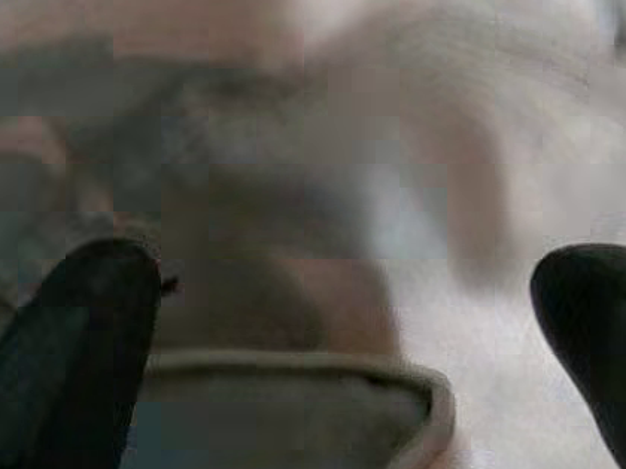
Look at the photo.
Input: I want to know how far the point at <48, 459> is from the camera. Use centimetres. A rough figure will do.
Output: about 6 cm
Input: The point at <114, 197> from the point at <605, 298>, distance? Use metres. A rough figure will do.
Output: about 0.09 m
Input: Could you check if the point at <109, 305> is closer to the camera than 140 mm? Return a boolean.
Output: true
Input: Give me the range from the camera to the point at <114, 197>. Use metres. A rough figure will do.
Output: about 0.11 m
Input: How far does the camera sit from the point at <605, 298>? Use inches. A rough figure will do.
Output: about 3 in
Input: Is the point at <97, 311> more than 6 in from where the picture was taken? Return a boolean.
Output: false
